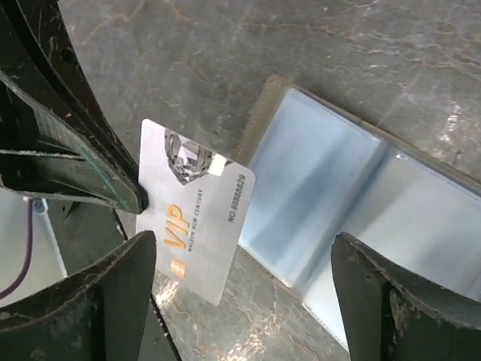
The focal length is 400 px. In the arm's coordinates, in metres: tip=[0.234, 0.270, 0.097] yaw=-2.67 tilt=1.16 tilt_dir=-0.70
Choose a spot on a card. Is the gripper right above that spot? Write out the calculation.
Card: pixel (199, 189)
Spot straight below the gripper: (349, 239)
Gap right in the image ≈ -0.024 m
Gap up in the image ≈ 0.021 m
Image right, in the arm's axes = (cos(yaw), sin(yaw)) = (cos(-2.67), sin(-2.67)) = (-0.891, -0.454)
Image up, in the arm's axes = (-sin(yaw), cos(yaw)) = (0.454, -0.891)
Move = gap right × image right + gap up × image up = -0.024 × (-0.891, -0.454) + 0.021 × (0.454, -0.891) = (0.031, -0.008) m
Goal = tip + move = (0.234, 0.270) + (0.031, -0.008) = (0.265, 0.262) m
Distance to move = √(0.031² + (-0.008)²) = 0.032 m
Lined up (within 0.02 m)? 0.032 ≥ 0.02, so no
